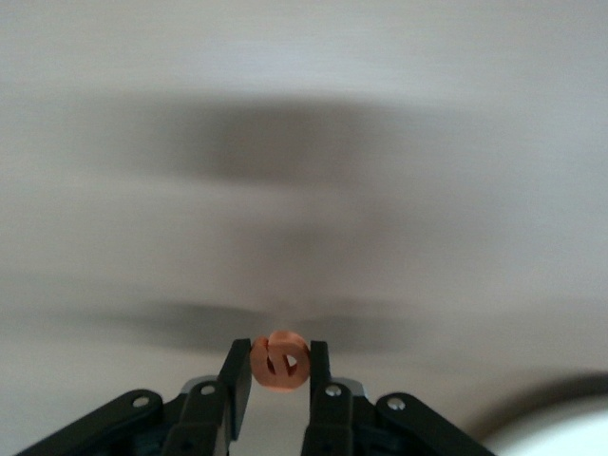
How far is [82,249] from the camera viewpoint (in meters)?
0.168

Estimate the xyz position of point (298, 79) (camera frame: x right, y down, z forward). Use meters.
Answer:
(-0.003, -0.060, 0.146)

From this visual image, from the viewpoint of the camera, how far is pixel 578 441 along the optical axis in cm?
19.6

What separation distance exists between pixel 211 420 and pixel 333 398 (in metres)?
0.037

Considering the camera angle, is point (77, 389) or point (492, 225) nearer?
point (492, 225)

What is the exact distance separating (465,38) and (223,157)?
10.7cm

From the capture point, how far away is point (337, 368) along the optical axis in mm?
187

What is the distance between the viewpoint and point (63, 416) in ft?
0.646

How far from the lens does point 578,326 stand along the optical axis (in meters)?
0.179

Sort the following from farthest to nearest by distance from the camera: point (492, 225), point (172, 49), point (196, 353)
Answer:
point (196, 353)
point (492, 225)
point (172, 49)

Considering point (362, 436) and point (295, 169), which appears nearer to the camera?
point (362, 436)

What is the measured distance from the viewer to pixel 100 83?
0.147 meters

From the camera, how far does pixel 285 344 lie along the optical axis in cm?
14.6

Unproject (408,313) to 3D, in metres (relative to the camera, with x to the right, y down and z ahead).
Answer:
(0.049, 0.040, 0.178)

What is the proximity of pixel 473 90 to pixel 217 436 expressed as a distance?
151 millimetres

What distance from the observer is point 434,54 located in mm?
143

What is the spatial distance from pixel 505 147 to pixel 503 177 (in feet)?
0.041

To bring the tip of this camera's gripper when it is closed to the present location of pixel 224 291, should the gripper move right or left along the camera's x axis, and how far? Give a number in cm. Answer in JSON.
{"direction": "left", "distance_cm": 2.8}

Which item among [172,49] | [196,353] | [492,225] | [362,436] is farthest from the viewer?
[196,353]

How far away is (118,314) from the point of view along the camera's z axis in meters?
0.178

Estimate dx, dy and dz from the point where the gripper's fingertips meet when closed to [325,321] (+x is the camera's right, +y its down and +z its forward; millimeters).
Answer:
(20, -15, 16)

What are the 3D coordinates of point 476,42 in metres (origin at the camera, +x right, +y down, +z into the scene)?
(0.066, -0.073, 0.142)

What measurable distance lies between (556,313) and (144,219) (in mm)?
200

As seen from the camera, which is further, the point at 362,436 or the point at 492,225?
the point at 492,225

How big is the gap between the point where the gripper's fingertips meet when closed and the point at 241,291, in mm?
38

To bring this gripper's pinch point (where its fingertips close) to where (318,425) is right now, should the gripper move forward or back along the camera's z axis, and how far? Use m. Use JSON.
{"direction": "back", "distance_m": 0.069}

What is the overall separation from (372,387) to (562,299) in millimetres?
102
